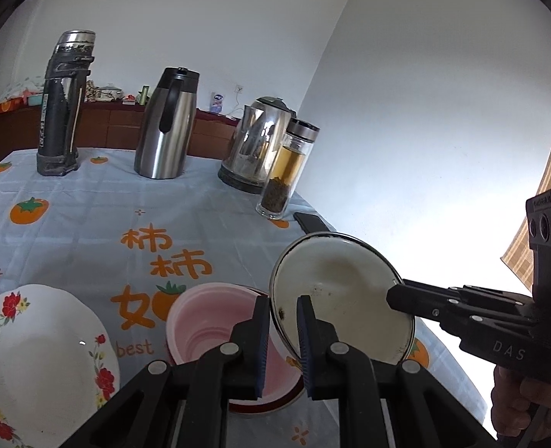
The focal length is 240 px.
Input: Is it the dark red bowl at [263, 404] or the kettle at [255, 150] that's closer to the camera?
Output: dark red bowl
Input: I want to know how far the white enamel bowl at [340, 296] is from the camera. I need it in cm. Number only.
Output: 16.1
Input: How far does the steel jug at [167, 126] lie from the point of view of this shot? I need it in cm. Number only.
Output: 41.2
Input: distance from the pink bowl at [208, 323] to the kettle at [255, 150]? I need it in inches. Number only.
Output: 18.4
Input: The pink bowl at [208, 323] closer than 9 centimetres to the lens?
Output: nope
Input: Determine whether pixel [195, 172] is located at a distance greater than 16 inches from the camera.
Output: yep
